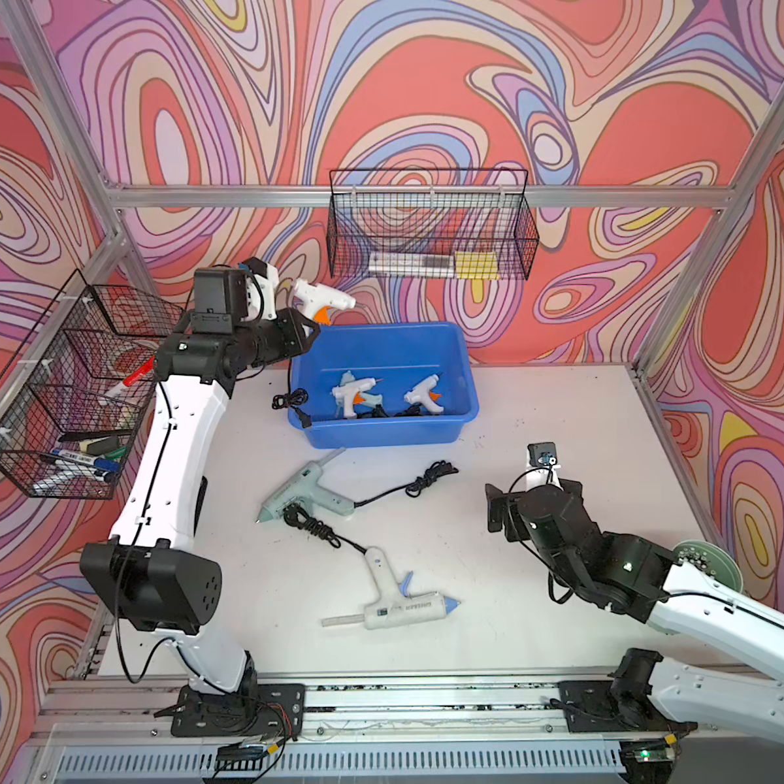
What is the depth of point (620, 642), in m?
0.831
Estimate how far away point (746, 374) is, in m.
0.904
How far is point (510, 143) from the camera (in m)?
0.871
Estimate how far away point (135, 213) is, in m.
0.948
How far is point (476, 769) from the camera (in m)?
0.703
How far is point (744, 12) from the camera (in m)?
0.726
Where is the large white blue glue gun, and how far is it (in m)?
(392, 605), 0.815 m
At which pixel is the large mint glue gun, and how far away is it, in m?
(307, 485), 0.980 m
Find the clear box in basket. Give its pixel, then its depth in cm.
(417, 264), 83.7 cm
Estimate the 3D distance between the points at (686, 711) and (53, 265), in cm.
112.8
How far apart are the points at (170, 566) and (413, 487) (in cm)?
60.9
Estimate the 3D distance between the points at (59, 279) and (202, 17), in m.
0.461
